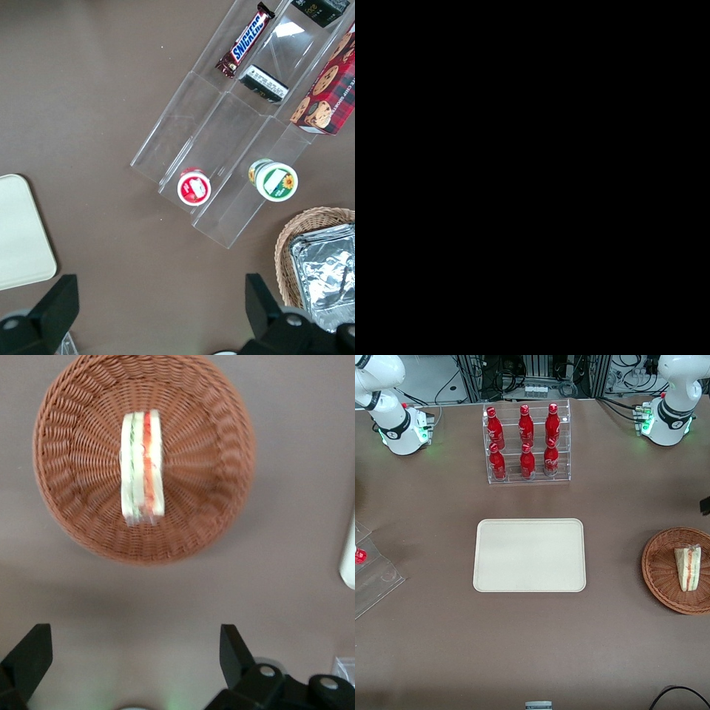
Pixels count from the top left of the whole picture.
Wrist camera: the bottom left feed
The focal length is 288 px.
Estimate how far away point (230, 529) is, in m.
0.462
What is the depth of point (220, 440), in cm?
40.1
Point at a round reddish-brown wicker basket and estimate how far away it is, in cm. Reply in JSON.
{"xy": [212, 502], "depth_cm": 42.8}
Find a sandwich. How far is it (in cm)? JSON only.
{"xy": [142, 466], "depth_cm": 34.4}
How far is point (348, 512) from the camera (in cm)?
44.5
